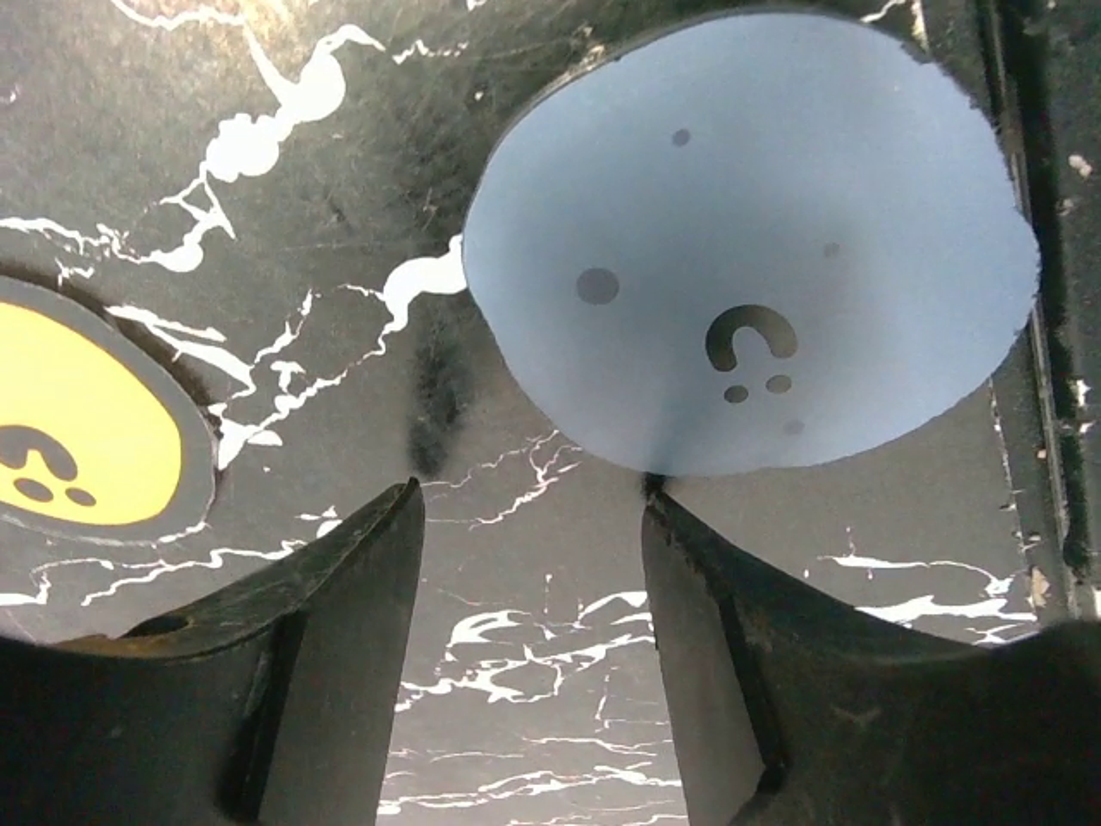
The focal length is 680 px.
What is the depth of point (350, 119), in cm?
9.8
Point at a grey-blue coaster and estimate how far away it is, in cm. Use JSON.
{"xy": [750, 253], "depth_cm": 10.0}
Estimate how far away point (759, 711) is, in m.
0.070
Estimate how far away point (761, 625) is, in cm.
7.4
